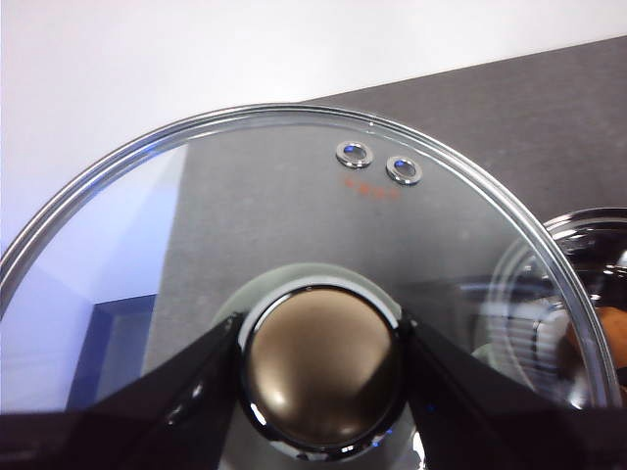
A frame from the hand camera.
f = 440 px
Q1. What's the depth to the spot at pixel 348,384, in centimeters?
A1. 10.4 centimeters

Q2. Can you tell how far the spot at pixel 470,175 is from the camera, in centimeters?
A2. 20.8 centimeters

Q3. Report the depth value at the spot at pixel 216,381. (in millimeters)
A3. 102 millimeters

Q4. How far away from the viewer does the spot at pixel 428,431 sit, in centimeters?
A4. 10.4 centimeters

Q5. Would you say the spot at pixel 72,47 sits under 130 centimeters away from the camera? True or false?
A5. True

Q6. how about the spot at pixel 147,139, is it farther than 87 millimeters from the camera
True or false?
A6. True

